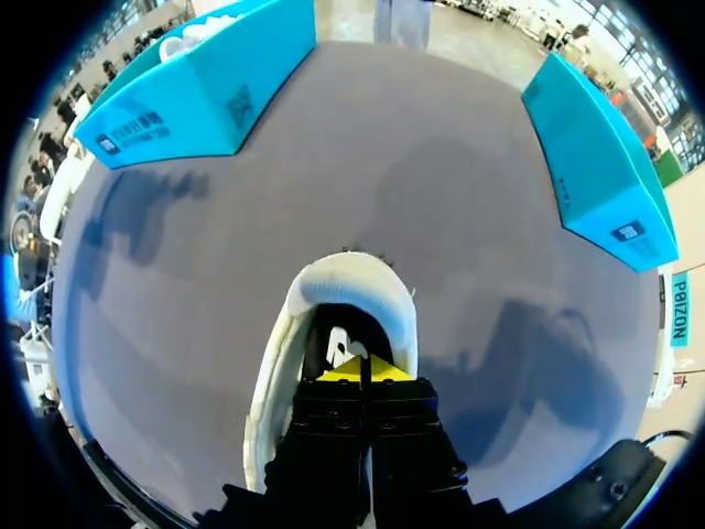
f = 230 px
How far is the spot at pixel (528, 376) from me, looking through this camera in centimeters?
about 18 centimetres

Tell me the distance from the viewpoint to the spot at pixel (215, 106). (in centimeters)
about 14 centimetres

Length of the straight line joining the spot at pixel (274, 412) and the spot at pixel (215, 106) in centimeters?
about 24 centimetres

If I'm looking through this camera, how far away is the spot at pixel (274, 412) in centimeters?
about 9 centimetres

Depth estimate for the spot at pixel (478, 292), please. (in centimeters)
about 19 centimetres

